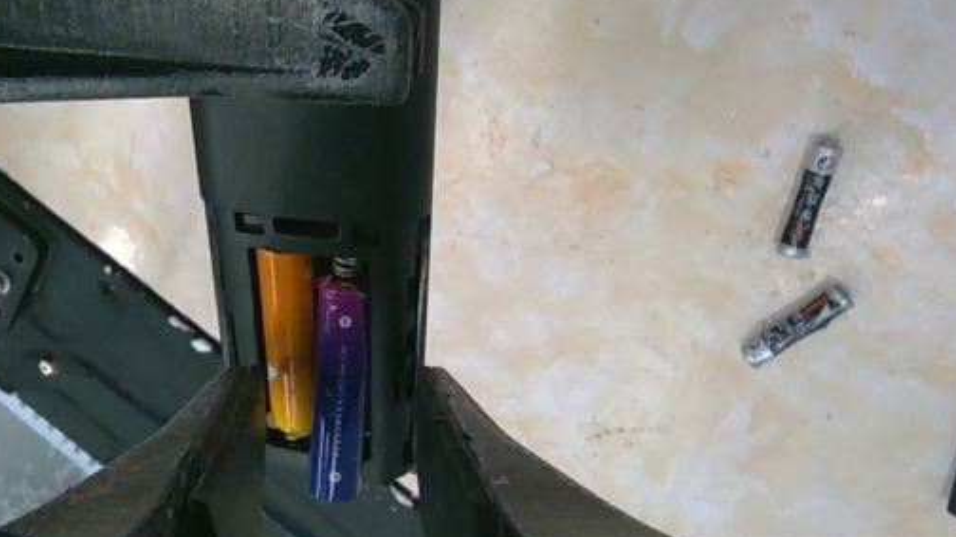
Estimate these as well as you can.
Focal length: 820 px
- Is the closest approach of the TCP's axis to the purple battery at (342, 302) within 3.6 centimeters? True or false?
- true
